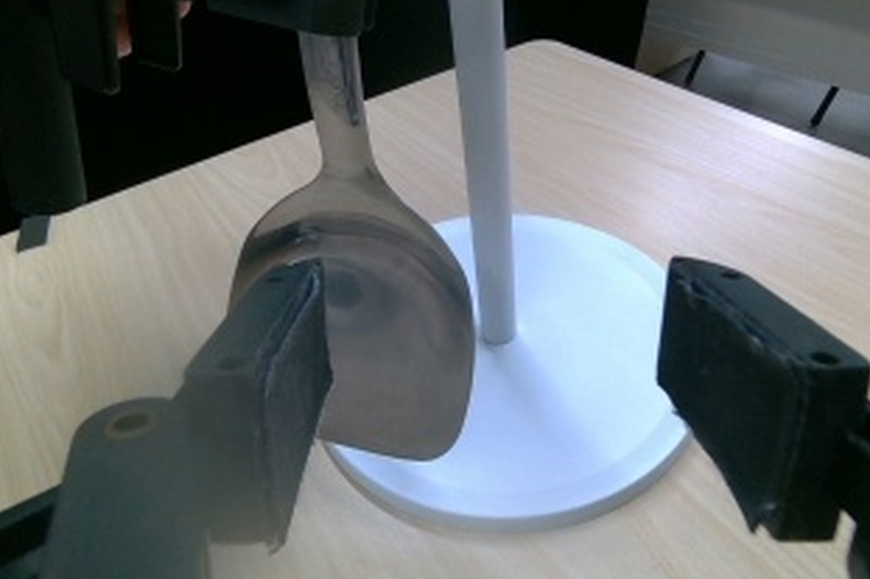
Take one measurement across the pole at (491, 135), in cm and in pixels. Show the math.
Physical size ~ 1.9 cm
Edge pixels: (461, 137), (509, 134)
Apparent size = sqrt((509 - 461)**2 + (137 - 134)**2) = 48 px
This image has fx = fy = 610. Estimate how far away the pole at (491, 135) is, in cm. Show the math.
Distance = focal length * physical size / apparent size = 610 * 1.9 / 48 = 24.1 cm
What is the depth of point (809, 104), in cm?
163.9
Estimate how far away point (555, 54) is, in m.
0.634
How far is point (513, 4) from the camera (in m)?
1.076
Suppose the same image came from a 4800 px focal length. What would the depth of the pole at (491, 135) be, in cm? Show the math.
Distance = focal length * physical size / apparent size = 4800 * 1.9 / 48 = 190.0 cm
